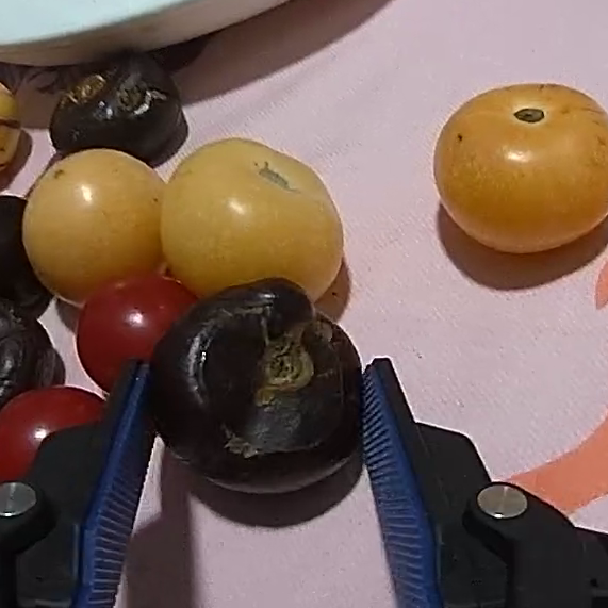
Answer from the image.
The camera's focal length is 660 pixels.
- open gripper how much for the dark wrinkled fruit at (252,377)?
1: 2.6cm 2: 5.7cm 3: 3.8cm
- 3
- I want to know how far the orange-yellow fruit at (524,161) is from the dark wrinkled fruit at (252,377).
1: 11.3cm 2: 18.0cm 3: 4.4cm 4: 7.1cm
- 4
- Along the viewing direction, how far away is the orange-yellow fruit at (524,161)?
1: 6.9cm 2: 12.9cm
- 2
